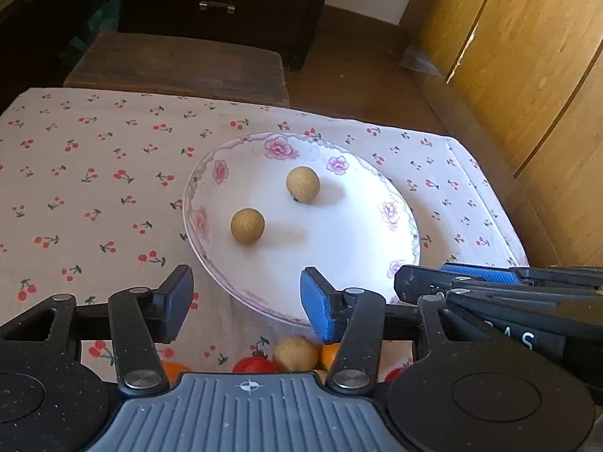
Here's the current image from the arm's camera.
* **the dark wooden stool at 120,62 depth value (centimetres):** 41.7
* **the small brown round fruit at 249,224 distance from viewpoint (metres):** 0.253
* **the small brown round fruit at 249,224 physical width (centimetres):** 2.6
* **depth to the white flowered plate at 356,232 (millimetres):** 290
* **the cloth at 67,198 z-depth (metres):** 0.263
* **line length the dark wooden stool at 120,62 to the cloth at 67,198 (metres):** 0.234
